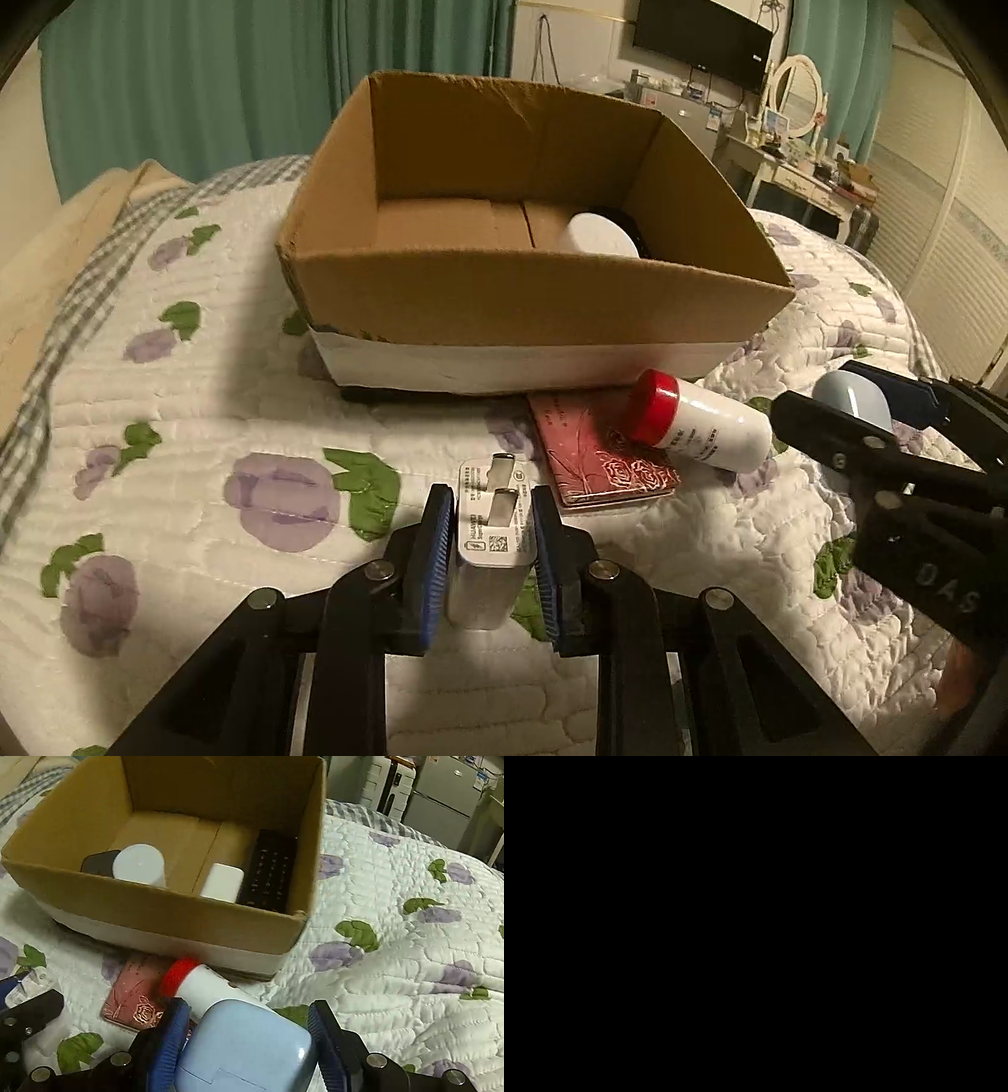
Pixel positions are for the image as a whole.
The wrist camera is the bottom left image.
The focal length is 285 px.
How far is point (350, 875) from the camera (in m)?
0.292
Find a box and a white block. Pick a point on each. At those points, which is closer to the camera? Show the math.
Box: at (180, 917), depth ~ 15.5 cm
White block: at (222, 882), depth ~ 21.6 cm
Compare the depths: 15.5 < 21.6
Answer: box
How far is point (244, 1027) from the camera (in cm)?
9.9
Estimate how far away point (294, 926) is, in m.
0.143
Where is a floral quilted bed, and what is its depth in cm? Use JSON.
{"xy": [433, 991], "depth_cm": 18.6}
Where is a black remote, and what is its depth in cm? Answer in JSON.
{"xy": [269, 873], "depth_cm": 26.2}
